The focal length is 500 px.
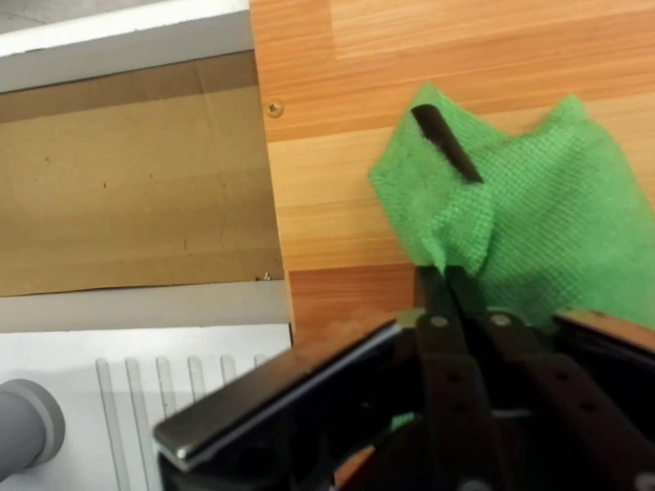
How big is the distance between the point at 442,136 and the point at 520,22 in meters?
0.06

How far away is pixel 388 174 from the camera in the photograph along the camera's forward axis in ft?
0.67

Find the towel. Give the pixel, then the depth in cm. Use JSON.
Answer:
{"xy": [566, 219], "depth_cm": 16.5}

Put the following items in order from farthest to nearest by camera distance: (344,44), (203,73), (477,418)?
1. (203,73)
2. (344,44)
3. (477,418)

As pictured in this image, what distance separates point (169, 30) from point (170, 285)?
7.42 inches

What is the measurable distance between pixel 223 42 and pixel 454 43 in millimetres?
148

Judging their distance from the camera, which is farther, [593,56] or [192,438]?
[593,56]

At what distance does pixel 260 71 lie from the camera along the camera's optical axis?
0.23 m

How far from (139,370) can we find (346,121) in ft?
0.56

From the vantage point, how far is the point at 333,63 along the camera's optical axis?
0.22 meters

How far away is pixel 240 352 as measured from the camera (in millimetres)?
257

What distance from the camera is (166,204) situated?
367mm

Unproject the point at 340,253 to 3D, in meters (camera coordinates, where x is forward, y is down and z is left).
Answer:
(0.232, 0.004, -0.006)

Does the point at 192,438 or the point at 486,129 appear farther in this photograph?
the point at 486,129

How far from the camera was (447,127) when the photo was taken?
19.0 centimetres

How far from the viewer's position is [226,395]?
0.10m

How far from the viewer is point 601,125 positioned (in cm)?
19.2

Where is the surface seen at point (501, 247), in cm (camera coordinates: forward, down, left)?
(17.5, 0.1, -6.2)
